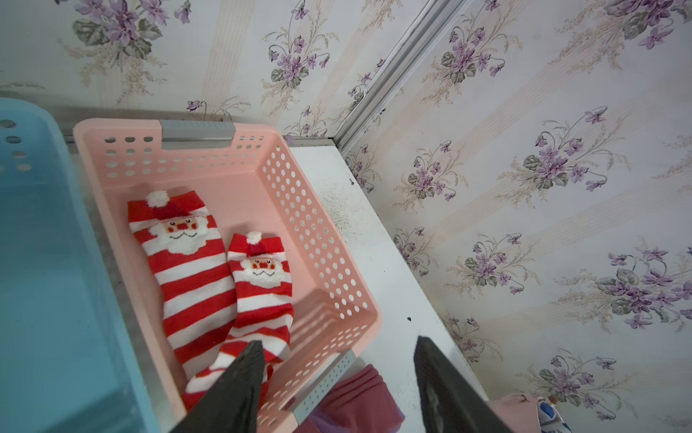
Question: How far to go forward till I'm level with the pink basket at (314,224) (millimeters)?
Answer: 238 millimeters forward.

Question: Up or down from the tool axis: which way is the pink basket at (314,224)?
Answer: You'd move down.

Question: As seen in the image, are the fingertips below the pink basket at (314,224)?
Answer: Yes.

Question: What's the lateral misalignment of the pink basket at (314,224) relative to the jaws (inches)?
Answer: Just about 1.5 inches left.

